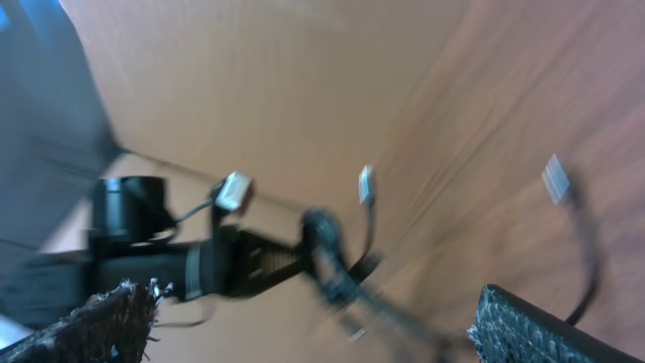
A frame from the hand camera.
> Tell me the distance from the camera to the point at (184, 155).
Looks like 1024 millimeters.
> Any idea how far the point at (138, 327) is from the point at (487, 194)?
337 millimeters
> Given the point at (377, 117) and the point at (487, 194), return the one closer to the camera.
That's the point at (487, 194).
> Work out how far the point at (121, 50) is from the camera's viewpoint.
739 millimeters, roughly.
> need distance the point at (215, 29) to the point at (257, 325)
That's roughly 805 millimeters.
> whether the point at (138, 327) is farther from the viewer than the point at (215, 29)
No
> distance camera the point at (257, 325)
It's roughly 977 millimeters from the lens.
